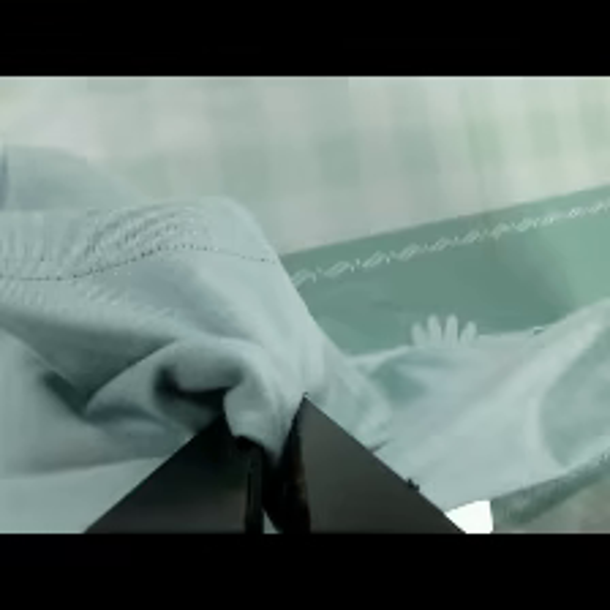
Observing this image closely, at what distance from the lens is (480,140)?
0.572 meters

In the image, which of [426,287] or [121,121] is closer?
[121,121]

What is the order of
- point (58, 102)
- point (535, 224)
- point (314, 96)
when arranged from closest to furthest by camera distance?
point (58, 102), point (314, 96), point (535, 224)

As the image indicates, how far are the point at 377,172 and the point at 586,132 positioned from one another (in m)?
0.268

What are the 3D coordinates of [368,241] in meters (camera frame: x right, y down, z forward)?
(0.065, -0.058, 0.504)

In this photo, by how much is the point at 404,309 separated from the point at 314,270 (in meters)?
0.086

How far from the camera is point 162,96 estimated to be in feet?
1.421

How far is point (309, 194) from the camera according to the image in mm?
481

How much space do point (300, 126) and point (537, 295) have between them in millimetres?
273

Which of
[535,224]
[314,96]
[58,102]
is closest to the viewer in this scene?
[58,102]

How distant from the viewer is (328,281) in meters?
0.482

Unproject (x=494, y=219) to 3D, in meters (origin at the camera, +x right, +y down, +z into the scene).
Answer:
(0.184, -0.085, 0.573)

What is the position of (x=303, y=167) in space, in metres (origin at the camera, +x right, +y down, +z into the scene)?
(0.014, -0.109, 0.481)

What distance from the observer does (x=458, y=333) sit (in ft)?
1.783

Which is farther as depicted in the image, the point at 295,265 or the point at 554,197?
the point at 554,197

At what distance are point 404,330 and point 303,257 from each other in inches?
4.13

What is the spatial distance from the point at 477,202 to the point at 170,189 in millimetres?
278

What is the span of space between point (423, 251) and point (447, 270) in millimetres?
29

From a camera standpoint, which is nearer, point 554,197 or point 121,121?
point 121,121

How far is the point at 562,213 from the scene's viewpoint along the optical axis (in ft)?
2.027

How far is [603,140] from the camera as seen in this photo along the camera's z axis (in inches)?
25.74

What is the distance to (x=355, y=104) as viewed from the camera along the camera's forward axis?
0.510 meters

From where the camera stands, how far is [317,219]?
18.98 inches
